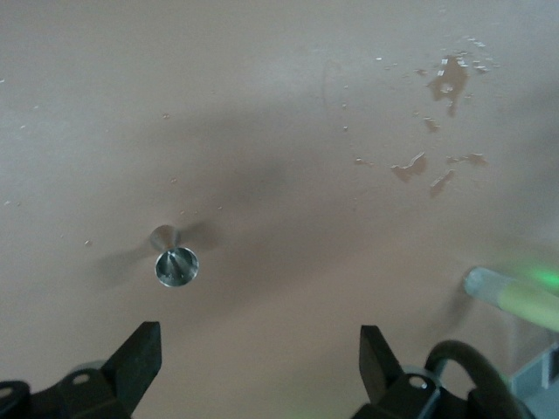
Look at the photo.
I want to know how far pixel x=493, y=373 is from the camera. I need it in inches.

5

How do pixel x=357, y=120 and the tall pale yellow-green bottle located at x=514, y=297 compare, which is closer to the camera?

pixel x=357, y=120

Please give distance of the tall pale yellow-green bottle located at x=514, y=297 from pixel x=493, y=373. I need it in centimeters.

71

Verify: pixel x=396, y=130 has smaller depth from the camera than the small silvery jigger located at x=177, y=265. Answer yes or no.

no

